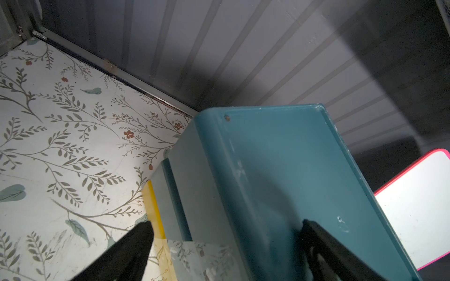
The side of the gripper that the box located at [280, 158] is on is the right.
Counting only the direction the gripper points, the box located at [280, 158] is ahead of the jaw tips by 3.0 centimetres.
